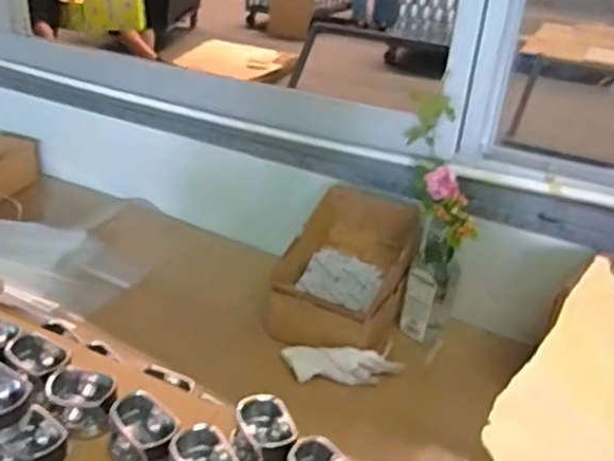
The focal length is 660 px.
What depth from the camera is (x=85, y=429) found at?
687 mm

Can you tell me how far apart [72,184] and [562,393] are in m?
1.103

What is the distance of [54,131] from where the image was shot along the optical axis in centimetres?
130.6

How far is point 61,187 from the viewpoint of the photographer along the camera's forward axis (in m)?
1.315

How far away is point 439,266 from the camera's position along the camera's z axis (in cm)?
92.6

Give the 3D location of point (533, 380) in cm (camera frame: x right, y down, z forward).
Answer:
(15.3, 10.3, 46.8)

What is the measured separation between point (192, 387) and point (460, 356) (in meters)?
0.390

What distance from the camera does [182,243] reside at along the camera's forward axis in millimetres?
1142

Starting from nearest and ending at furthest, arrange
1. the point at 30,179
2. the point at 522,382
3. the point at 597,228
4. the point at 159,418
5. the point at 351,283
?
the point at 522,382, the point at 159,418, the point at 597,228, the point at 351,283, the point at 30,179

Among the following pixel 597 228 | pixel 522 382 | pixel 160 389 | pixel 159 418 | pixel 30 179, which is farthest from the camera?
pixel 30 179

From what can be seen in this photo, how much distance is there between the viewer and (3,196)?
120.5cm

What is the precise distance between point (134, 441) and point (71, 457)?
0.252 feet

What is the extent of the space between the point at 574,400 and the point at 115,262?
0.789 meters

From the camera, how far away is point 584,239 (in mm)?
896

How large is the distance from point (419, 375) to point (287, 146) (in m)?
0.414

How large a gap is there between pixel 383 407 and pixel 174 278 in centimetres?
40.7

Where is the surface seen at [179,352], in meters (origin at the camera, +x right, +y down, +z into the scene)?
(-0.192, 0.182, 0.964)

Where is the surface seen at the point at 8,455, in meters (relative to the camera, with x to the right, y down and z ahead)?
(-0.293, 0.221, 0.618)

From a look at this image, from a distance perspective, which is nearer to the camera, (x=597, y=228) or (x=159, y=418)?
(x=159, y=418)

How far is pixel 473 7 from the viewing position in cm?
83.2

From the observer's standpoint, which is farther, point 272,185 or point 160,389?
point 272,185

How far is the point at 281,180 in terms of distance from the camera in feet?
3.589

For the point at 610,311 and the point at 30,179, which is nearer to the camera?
the point at 610,311
